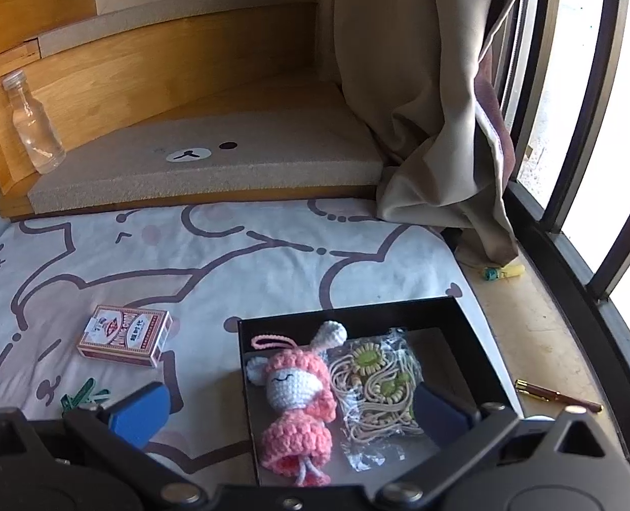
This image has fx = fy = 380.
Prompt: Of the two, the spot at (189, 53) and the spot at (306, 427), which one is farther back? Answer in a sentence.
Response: Of the spot at (189, 53) and the spot at (306, 427), the one with the larger depth is the spot at (189, 53).

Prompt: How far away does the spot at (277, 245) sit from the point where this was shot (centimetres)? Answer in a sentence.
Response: Looking through the camera, the spot at (277, 245) is about 47.2 cm away.

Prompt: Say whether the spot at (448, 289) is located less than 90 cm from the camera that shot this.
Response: yes

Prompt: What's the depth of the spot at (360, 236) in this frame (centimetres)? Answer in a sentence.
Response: The photo places the spot at (360, 236) at a depth of 49.7 cm.

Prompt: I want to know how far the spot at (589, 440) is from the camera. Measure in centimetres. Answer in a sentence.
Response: Looking through the camera, the spot at (589, 440) is about 6.1 cm away.

